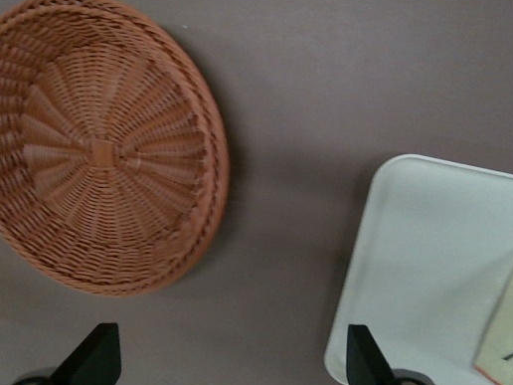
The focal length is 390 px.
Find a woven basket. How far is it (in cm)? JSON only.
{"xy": [93, 135], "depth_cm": 40.7}
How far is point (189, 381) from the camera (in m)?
0.487
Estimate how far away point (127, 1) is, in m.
0.373
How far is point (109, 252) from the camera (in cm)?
43.9
